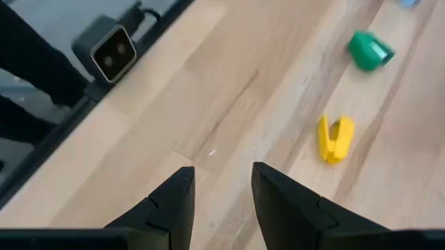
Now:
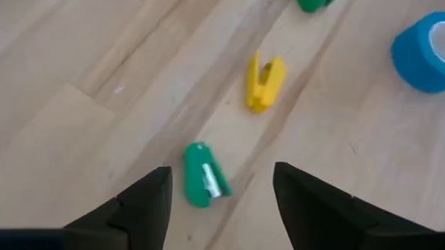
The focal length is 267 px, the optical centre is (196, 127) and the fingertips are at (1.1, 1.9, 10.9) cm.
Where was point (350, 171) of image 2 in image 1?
[440, 217]
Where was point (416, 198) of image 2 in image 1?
out of view
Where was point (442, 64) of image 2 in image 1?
out of view
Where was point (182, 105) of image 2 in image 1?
[264, 162]
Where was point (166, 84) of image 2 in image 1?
[249, 146]
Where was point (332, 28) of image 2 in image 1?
[393, 83]
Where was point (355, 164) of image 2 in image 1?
[444, 211]
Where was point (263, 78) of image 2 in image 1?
[334, 134]
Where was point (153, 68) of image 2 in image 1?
[237, 133]
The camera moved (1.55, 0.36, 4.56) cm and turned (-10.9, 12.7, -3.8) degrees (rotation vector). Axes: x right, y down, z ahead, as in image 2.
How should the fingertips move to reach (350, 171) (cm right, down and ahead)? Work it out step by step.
Match in image 1: (440, 217)
Lens distortion: small, but the parallax is too slight for a reliable depth
Depth by eye ≈ 19.3 cm
Right of the camera = (x - centre x) × depth / focal length = (350 - 196) × 19.3 / 267 = 11.1 cm
Down from the camera = (y - centre y) × depth / focal length = (171 - 127) × 19.3 / 267 = 3.2 cm
From the fingertips = (right, down, depth) - fingertips = (11.1, 3.2, 19.3) - (1.1, 1.9, 10.9) = (10.0, 1.3, 8.4) cm
Between the fingers? no
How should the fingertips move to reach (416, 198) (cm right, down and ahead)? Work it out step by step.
Match in image 1: out of view, so can't triangulate
Depth by eye ≈ 19.6 cm
Right of the camera ≈ 16.4 cm
Down from the camera ≈ 5.3 cm
From the fingertips = (right, down, depth) - fingertips = (16.4, 5.3, 19.6) - (1.1, 1.9, 10.9) = (15.3, 3.4, 8.7) cm
Between the fingers? no
